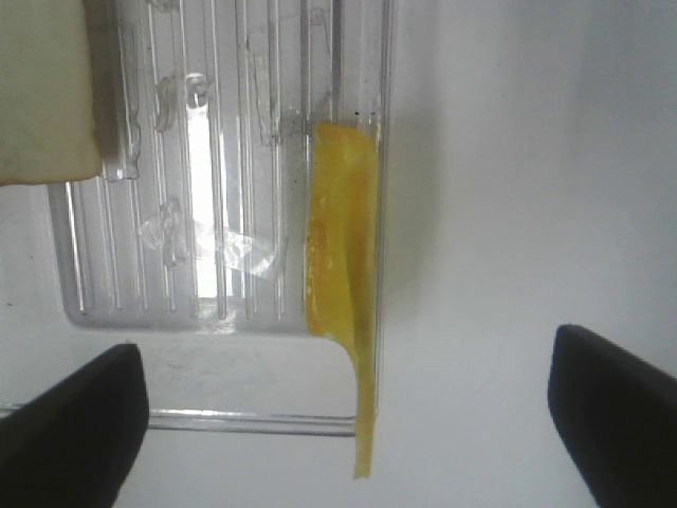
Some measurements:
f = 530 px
The distance between the camera and the surface at (655,389) comes out to 89 mm.
The distance between the camera and the surface at (157,293) comes out to 215 mm.
The distance between the camera and the surface at (659,271) comes out to 208 mm.
